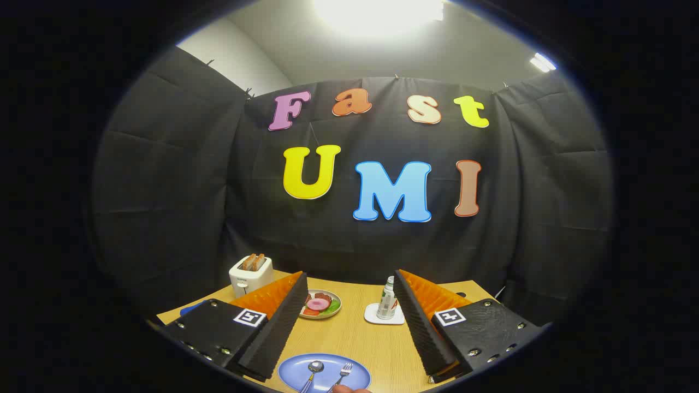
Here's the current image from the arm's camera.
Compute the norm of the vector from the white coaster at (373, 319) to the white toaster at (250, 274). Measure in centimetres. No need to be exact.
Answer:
Estimated: 44 centimetres.
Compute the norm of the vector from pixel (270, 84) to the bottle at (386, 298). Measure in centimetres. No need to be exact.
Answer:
Estimated: 199 centimetres.
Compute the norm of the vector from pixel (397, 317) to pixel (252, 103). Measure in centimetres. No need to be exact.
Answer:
Estimated: 160 centimetres.
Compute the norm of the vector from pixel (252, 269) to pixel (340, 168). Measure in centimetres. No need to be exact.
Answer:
Estimated: 61 centimetres.
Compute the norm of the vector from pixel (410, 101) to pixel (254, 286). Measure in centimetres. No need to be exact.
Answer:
Estimated: 114 centimetres.
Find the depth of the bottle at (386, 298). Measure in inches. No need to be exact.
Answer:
The depth is 19 inches.
